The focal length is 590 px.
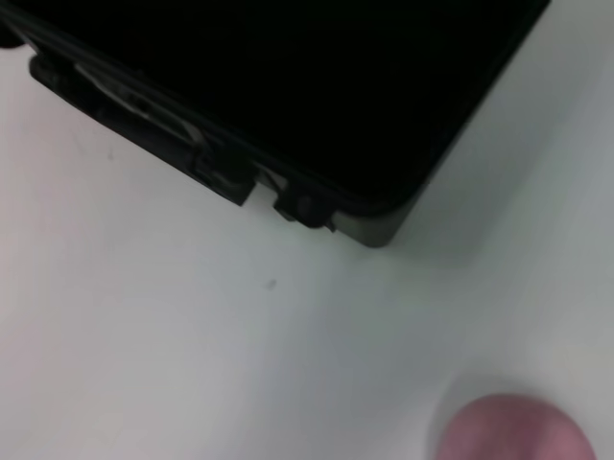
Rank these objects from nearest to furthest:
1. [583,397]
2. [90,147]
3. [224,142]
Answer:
[224,142], [583,397], [90,147]

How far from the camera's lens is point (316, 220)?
20.1cm

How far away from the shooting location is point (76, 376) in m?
0.298

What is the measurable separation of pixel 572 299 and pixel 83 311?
23.7 cm

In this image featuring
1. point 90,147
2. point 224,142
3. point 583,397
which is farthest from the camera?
point 90,147

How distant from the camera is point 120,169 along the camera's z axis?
0.319 m

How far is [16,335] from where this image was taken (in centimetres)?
30.7

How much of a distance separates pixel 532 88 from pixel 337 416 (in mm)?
185

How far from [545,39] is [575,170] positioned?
0.219ft

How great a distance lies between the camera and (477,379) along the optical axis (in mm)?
276

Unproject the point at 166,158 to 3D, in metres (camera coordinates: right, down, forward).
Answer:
(-0.063, -0.033, 0.299)

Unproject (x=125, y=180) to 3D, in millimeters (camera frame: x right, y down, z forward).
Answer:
(-88, -23, 317)

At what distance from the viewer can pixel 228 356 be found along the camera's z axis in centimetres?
28.9

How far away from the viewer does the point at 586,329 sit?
0.906 feet

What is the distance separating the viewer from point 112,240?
31.1 cm

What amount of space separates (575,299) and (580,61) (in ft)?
0.380

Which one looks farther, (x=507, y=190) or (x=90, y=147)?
(x=90, y=147)

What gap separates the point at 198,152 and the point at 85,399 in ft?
0.458

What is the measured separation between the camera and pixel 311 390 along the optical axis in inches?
11.10

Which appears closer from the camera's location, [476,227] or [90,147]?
[476,227]

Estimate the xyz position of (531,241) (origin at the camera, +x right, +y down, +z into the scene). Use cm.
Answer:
(11.4, 0.8, 28.4)

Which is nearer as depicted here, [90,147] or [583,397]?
[583,397]

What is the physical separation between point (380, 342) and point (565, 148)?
0.423ft
